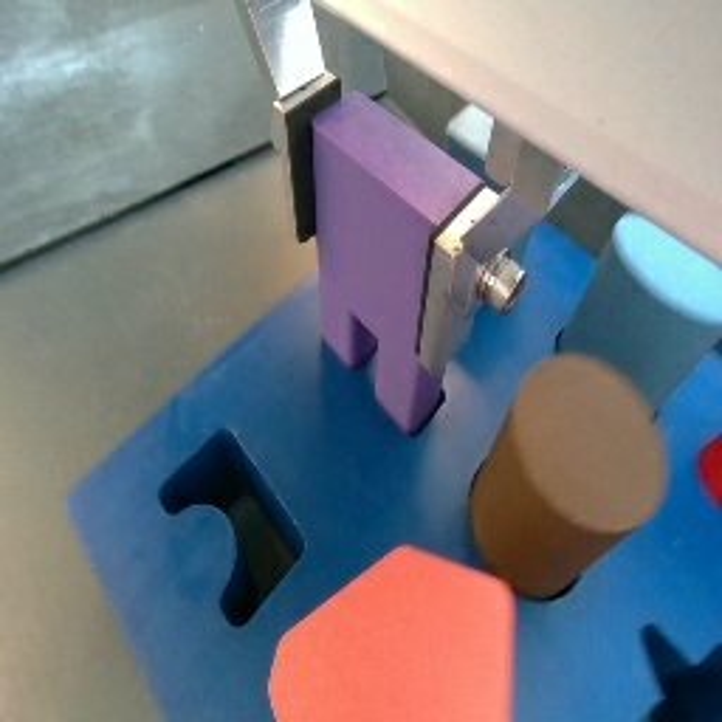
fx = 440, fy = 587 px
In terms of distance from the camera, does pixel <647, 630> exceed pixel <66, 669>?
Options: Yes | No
No
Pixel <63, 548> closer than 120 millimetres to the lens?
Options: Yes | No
No
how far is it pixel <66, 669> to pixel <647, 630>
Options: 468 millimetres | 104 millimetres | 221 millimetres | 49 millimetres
221 millimetres
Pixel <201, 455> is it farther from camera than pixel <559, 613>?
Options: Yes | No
Yes
